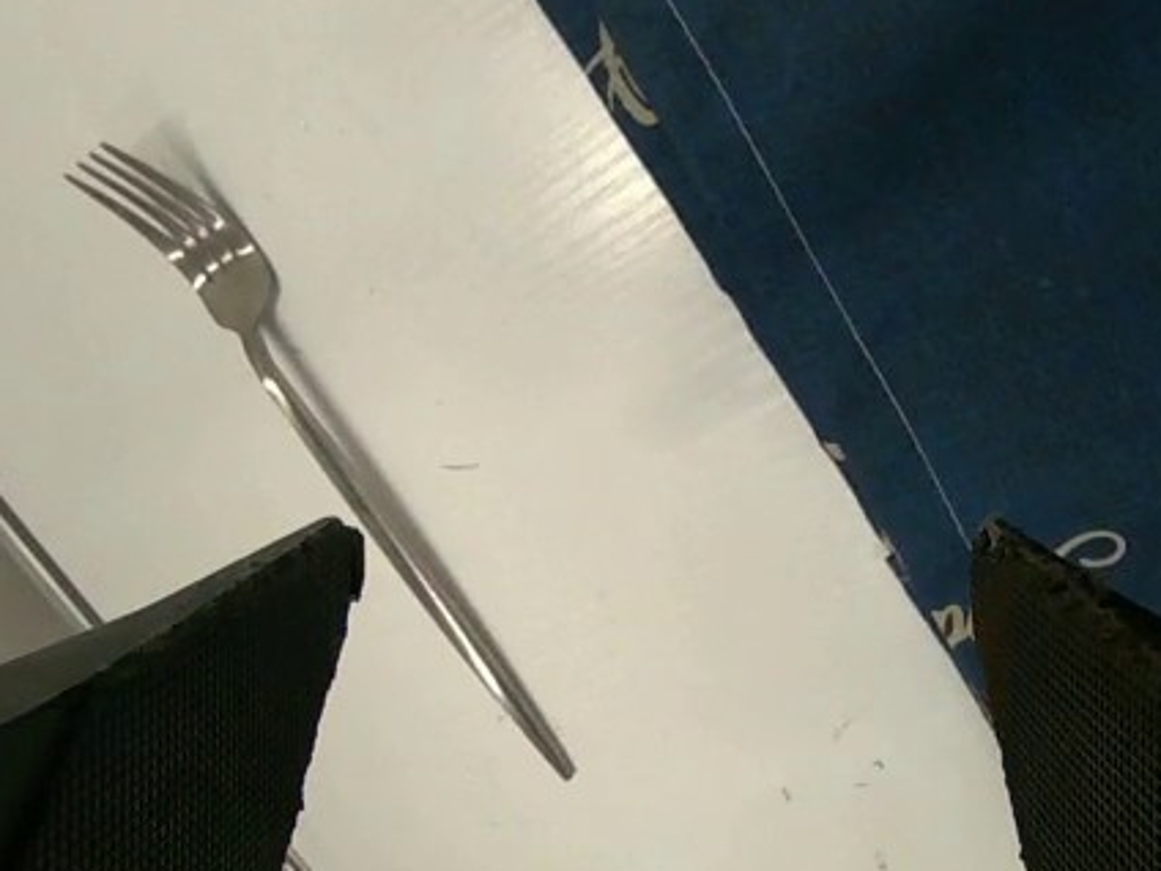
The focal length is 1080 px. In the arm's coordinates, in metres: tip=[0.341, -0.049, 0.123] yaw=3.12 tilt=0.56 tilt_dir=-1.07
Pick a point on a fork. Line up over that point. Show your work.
Fork: at (201, 239)
Where the gripper would land: (819, 310)
Gap right in the image ≈ -0.172 m
Gap up in the image ≈ 0.003 m
Image right, in the arm's axes = (cos(yaw), sin(yaw)) = (cos(3.12), sin(3.12)) = (-1.000, 0.022)
Image up, in the arm's axes = (-sin(yaw), cos(yaw)) = (-0.022, -1.000)
Move = gap right · image right + gap up · image up = -0.172 · (-1.000, 0.022) + 0.003 · (-0.022, -1.000) = (0.172, -0.007) m
Target = tip + move = (0.341, -0.049) + (0.172, -0.007) = (0.513, -0.056) m
Distance to move = √(0.172² + (-0.007)²) = 0.172 m
Lined up before moving (within 0.02 m)? 0.172 ≥ 0.02, so no
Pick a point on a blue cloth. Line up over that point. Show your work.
Blue cloth: at (1096, 102)
Where the gripper would land: (819, 310)
Gap right in the image ≈ 0.053 m
Gap up in the image ≈ 0.049 m
Image right, in the arm's axes = (cos(yaw), sin(yaw)) = (cos(3.12), sin(3.12)) = (-1.000, 0.022)
Image up, in the arm's axes = (-sin(yaw), cos(yaw)) = (-0.022, -1.000)
Move = gap right · image right + gap up · image up = 0.053 · (-1.000, 0.022) + 0.049 · (-0.022, -1.000) = (-0.054, -0.048) m
Target = tip + move = (0.341, -0.049) + (-0.054, -0.048) = (0.287, -0.097) m
Distance to move = √((-0.054)² + (-0.048)²) = 0.072 m
Lined up before moving (within 0.02 m)? 0.072 ≥ 0.02, so no
